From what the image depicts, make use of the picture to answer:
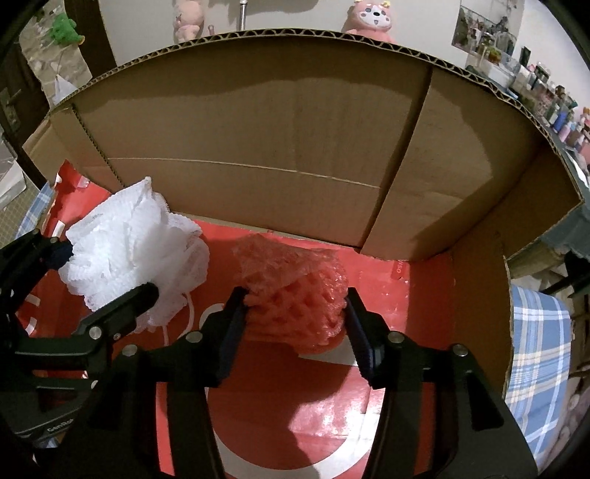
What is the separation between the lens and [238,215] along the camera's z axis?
166mm

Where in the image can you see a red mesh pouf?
[295,294]

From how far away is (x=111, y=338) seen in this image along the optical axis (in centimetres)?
7.5

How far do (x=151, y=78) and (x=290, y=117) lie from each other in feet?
0.24

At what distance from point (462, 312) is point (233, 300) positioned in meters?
0.13

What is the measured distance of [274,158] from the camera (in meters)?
0.11

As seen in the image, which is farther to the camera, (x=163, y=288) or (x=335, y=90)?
(x=163, y=288)

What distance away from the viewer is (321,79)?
68mm

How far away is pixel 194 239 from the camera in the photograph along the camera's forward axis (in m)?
0.13

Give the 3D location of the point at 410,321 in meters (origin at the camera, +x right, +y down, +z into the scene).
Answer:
(0.085, 0.062, 0.139)

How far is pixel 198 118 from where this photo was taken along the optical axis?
0.310 feet

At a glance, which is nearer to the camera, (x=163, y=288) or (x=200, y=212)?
(x=163, y=288)

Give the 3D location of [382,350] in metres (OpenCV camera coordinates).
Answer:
(0.032, 0.042, 0.070)

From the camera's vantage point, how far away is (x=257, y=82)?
74 mm

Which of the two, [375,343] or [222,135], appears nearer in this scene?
[375,343]

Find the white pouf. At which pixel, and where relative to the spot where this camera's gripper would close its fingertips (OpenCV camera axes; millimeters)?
(136, 254), offset (-82, -27, -33)

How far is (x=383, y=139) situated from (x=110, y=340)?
0.510 ft

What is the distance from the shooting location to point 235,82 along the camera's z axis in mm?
75

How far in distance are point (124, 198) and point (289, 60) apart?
11.6 cm
